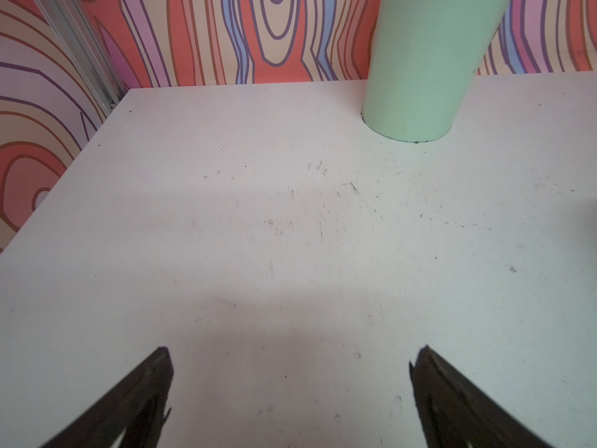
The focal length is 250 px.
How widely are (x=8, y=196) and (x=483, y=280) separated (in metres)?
0.46

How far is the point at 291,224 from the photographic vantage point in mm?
217

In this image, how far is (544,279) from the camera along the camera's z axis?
0.18 m

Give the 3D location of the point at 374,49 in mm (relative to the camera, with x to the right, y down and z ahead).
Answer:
(79, -170, 261)

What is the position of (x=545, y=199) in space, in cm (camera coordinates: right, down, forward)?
(22.0, -2.0, 23.0)

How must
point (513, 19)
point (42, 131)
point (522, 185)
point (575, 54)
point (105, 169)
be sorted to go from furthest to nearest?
point (575, 54) > point (513, 19) > point (42, 131) > point (105, 169) > point (522, 185)

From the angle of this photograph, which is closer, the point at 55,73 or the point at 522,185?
the point at 522,185

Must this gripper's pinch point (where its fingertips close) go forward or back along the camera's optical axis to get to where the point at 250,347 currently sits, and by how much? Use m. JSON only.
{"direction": "forward", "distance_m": 0.062}

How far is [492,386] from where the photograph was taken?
14.5 centimetres

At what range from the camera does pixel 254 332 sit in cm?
16.4

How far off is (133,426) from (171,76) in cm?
44.3

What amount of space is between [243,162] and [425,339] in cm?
21.8

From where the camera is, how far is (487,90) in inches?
13.76

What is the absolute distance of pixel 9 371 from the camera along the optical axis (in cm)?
15.3

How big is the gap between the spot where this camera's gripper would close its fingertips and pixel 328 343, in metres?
0.07

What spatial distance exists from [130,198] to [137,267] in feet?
0.27

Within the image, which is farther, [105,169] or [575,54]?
[575,54]

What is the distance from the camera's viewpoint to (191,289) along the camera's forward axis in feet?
0.60

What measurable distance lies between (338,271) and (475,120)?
26.4 centimetres

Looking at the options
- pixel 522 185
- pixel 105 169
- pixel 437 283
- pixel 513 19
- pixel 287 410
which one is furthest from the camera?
pixel 513 19

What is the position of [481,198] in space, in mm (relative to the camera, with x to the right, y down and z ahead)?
(165, -21, 232)

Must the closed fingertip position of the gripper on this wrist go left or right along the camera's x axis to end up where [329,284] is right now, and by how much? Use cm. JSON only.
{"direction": "right", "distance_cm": 2.5}

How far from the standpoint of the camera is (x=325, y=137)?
0.954ft

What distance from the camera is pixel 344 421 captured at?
0.449ft

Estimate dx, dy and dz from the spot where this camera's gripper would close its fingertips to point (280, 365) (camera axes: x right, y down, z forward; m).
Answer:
(-0.008, 0.031, 0.056)

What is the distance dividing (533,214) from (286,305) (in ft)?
0.73

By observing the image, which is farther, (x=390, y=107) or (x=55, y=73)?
(x=55, y=73)
